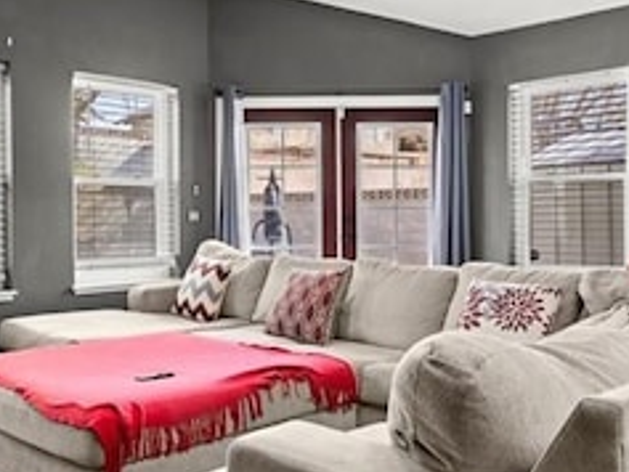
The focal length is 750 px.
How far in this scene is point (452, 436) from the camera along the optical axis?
1.40m

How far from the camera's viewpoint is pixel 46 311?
5.03m

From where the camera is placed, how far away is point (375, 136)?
259 inches

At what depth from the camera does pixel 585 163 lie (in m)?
6.30

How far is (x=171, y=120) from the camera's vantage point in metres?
5.86

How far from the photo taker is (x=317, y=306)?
408 centimetres

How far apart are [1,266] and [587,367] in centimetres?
420

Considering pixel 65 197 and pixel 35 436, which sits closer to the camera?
pixel 35 436

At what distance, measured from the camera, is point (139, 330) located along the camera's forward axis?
4.31 meters

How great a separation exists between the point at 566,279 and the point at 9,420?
2.50 m

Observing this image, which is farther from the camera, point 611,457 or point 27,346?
point 27,346

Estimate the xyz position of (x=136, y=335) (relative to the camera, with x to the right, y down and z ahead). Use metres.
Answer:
(-0.98, 0.54, 4.04)

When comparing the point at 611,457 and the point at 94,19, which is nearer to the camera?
the point at 611,457

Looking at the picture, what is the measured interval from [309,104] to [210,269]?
2.14m

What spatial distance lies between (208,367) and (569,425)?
6.78 ft

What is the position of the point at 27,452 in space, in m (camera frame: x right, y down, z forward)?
(-1.09, 0.82, 2.80)

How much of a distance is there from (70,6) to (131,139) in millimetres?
1061

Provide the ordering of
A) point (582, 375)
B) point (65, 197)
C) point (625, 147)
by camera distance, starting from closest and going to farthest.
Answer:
point (582, 375)
point (65, 197)
point (625, 147)

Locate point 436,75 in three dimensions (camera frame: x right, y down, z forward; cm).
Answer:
(106, -143, 671)

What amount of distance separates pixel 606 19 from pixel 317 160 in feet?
8.35

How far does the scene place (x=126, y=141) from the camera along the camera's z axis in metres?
5.61

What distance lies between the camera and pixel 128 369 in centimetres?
309

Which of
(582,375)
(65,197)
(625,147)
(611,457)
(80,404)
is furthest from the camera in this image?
(625,147)
